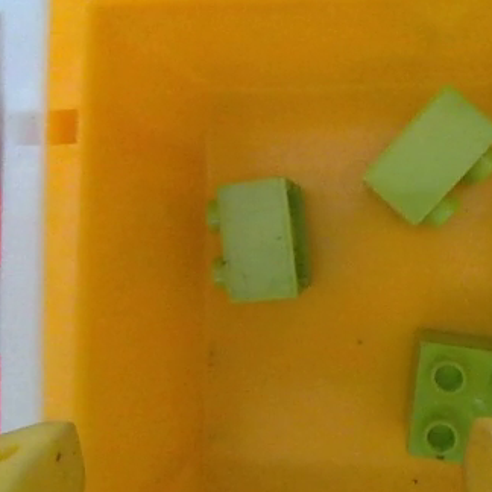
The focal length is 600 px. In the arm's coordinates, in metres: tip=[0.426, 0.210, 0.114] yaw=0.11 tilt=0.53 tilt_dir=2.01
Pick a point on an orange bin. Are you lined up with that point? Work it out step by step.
Orange bin: pixel (243, 428)
Going straight down, the gripper lands at: (326, 352)
Error right in the image ≈ -0.027 m
Error up in the image ≈ -0.024 m
Image right, in the arm's axes = (cos(yaw), sin(yaw)) = (cos(0.11), sin(0.11)) = (0.994, 0.110)
Image up, in the arm's axes = (-sin(yaw), cos(yaw)) = (-0.110, 0.994)
Move = error right * image right + error up * image up = -0.027 * (0.994, 0.110) + (-0.024) * (-0.110, 0.994) = (-0.024, -0.027) m
Target = tip + move = (0.426, 0.210) + (-0.024, -0.027) = (0.402, 0.183) m
Distance to move = sqrt((-0.024)^2 + (-0.027)^2) = 0.036 m
Lined up (within 0.02 m)? 0.036 >= 0.02, so no
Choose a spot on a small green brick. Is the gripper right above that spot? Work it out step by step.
Small green brick: pixel (469, 377)
Going straight down, the gripper lands at: (326, 352)
Error right in the image ≈ 0.039 m
Error up in the image ≈ -0.002 m
Image right, in the arm's axes = (cos(yaw), sin(yaw)) = (cos(0.11), sin(0.11)) = (0.994, 0.110)
Image up, in the arm's axes = (-sin(yaw), cos(yaw)) = (-0.110, 0.994)
Move = error right * image right + error up * image up = 0.039 * (0.994, 0.110) + (-0.002) * (-0.110, 0.994) = (0.039, 0.002) m
Target = tip + move = (0.426, 0.210) + (0.039, 0.002) = (0.465, 0.212) m
Distance to move = sqrt(0.039^2 + 0.002^2) = 0.039 m
Lined up (within 0.02 m)? 0.039 >= 0.02, so no
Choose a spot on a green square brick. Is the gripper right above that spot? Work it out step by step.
Green square brick: pixel (257, 216)
Going straight down, the gripper lands at: (326, 352)
Error right in the image ≈ -0.015 m
Error up in the image ≈ 0.041 m
Image right, in the arm's axes = (cos(yaw), sin(yaw)) = (cos(0.11), sin(0.11)) = (0.994, 0.110)
Image up, in the arm's axes = (-sin(yaw), cos(yaw)) = (-0.110, 0.994)
Move = error right * image right + error up * image up = -0.015 * (0.994, 0.110) + 0.041 * (-0.110, 0.994) = (-0.019, 0.039) m
Target = tip + move = (0.426, 0.210) + (-0.019, 0.039) = (0.407, 0.249) m
Distance to move = sqrt((-0.019)^2 + 0.039^2) = 0.043 m
Lined up (within 0.02 m)? 0.043 >= 0.02, so no
